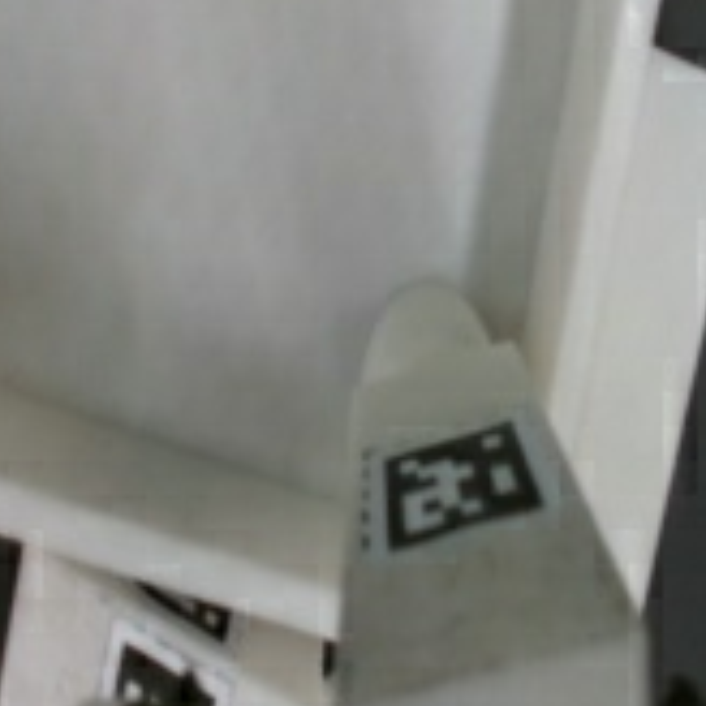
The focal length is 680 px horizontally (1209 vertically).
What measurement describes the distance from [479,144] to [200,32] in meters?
0.063

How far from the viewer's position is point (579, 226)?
0.131 meters

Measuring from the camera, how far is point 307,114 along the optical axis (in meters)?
0.154

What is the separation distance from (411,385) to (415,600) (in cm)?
4.7

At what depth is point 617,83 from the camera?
0.125m

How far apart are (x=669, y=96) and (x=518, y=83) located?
0.119 ft

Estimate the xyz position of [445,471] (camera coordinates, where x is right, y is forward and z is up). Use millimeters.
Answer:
(14, 101, -10)

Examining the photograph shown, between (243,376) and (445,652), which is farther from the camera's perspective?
(243,376)

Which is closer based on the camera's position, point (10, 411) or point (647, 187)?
point (647, 187)

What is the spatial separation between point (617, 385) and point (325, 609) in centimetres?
6.7

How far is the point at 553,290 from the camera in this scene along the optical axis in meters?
0.142

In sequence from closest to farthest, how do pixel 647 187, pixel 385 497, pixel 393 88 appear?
pixel 385 497 → pixel 647 187 → pixel 393 88

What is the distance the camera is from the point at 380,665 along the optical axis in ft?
0.244

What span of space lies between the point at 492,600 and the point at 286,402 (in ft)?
0.310

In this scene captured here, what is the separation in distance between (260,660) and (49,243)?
0.071 m

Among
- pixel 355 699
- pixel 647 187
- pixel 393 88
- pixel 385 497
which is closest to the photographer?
pixel 355 699

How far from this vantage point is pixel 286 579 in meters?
0.148

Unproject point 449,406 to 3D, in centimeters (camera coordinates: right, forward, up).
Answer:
(1.7, 11.5, -0.5)

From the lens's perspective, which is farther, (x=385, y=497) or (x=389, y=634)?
(x=385, y=497)

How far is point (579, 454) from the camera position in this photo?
0.136 metres

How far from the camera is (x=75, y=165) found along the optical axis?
15.5 centimetres

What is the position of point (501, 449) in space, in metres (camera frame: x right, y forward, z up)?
(0.022, 0.101, -0.008)

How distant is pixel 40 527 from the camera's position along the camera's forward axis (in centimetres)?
14.1
